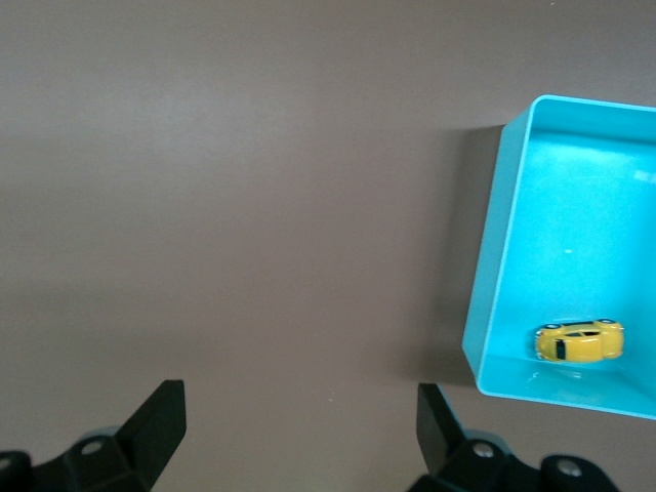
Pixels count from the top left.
Q1. How far do you reckon the yellow beetle car at pixel (584, 340) is from the teal bin at pixel (568, 255)?
A1. 0.108 meters

Q2. For my lab report, what is the width of the yellow beetle car?
A2. 0.050 meters

Q3. In the real world, how long is the yellow beetle car?
A3. 0.105 meters

